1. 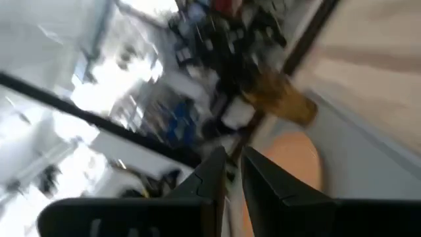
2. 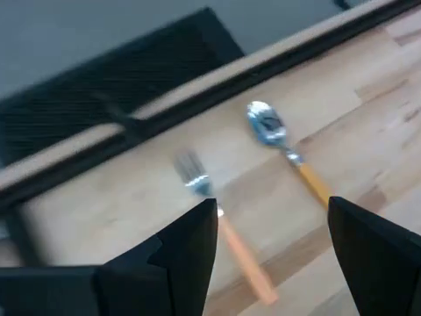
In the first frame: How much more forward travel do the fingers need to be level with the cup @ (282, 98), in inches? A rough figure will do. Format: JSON {"estimate_in": 14}
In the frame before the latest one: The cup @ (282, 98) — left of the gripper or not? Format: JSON {"estimate": false}
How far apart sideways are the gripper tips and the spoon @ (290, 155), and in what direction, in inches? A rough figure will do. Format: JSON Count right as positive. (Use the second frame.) {"right_in": 2}
